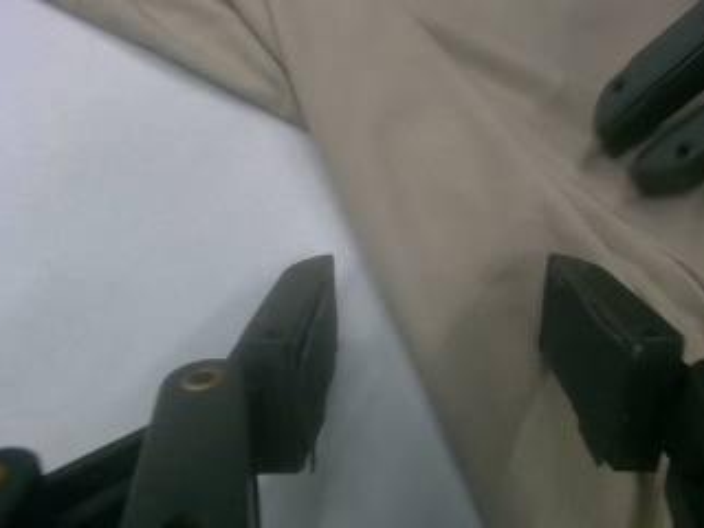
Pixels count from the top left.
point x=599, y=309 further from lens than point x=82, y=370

No

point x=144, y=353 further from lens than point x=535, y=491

Yes

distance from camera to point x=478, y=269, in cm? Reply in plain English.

The depth is 9.9 cm.

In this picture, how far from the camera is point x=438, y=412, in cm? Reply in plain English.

That's 9.4 cm.

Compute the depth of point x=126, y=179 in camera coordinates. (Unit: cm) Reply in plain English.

Point x=126, y=179 sits about 11.1 cm away.

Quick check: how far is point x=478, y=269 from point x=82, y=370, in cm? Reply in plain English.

Roughly 9.2 cm.

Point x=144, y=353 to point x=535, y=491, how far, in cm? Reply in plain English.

9.0 cm or so.

